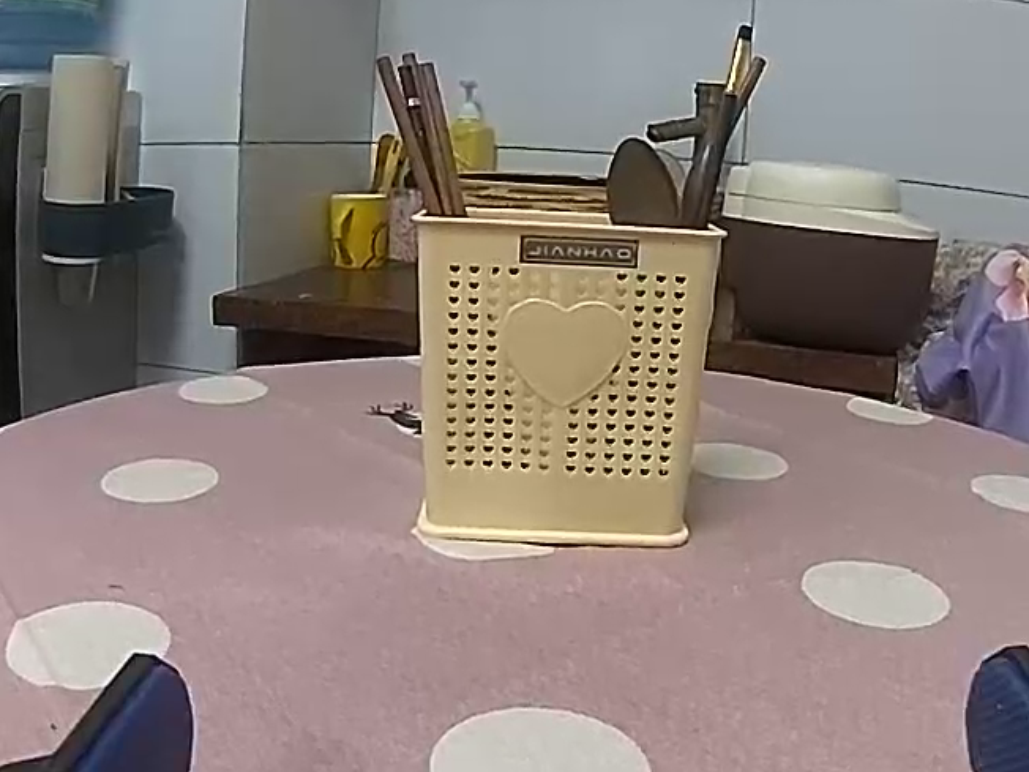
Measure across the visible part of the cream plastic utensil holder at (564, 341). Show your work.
True size ≈ 13.0 cm
Opposite edges: (421, 374), (700, 387)
Apparent size = √((700 − 421)² + (387 − 374)²) = 279 px
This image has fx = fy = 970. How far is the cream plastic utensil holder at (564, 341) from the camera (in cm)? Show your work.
Distance from the camera = focal length × true size ÷ apparent size = 970 × 13.0 ÷ 279 = 45.2 cm
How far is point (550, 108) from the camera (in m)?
1.450
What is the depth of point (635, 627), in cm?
39.0
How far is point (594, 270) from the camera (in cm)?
43.5
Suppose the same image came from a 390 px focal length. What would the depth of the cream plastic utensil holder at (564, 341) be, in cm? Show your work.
Distance from the camera = focal length × true size ÷ apparent size = 390 × 13.0 ÷ 279 = 18.2 cm
